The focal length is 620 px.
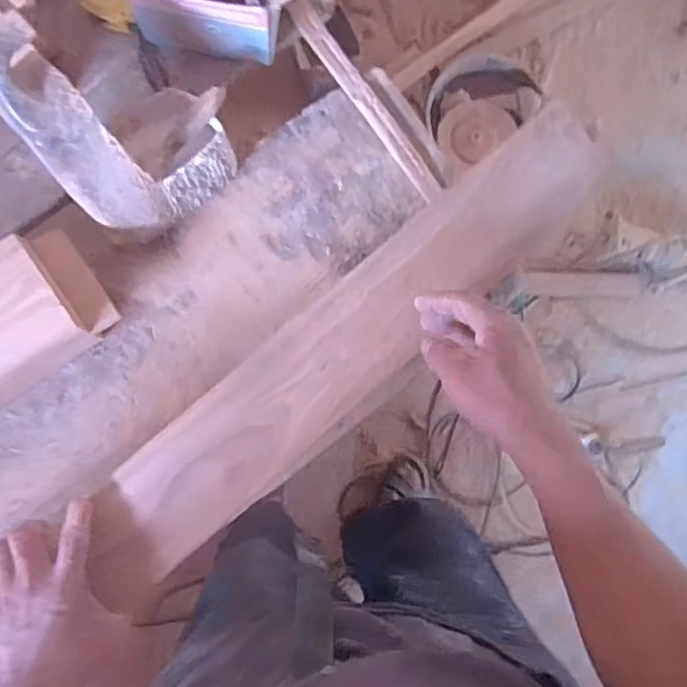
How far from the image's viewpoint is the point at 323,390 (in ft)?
1.845

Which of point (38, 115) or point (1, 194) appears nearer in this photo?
point (38, 115)

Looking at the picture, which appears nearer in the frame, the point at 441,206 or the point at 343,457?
the point at 441,206

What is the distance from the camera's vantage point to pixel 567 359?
1476mm

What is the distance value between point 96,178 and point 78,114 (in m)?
0.060

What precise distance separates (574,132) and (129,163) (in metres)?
0.424

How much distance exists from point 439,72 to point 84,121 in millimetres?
1090

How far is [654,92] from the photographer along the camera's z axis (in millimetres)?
1499

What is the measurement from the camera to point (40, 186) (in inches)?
25.23

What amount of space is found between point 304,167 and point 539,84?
101.3 cm

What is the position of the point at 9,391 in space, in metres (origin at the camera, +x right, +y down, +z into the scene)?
(-0.339, 0.050, 0.624)

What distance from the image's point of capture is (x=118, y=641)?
51.1 cm

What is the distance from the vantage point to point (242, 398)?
0.554 metres

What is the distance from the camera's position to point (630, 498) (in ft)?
4.934

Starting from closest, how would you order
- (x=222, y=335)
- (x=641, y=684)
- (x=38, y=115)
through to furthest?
(x=641, y=684), (x=38, y=115), (x=222, y=335)

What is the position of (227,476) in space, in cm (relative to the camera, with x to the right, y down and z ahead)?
(-10.4, 12.1, 54.7)

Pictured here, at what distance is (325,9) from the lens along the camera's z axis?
69.7 centimetres

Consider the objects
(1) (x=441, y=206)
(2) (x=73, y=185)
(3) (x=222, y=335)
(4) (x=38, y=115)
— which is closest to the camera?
(4) (x=38, y=115)

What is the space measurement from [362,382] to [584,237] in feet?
3.696

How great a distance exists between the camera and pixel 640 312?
1544 mm

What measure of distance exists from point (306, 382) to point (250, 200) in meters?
0.227

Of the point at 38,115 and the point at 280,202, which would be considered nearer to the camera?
the point at 38,115

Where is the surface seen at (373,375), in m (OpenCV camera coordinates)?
(0.028, 0.031, 0.574)
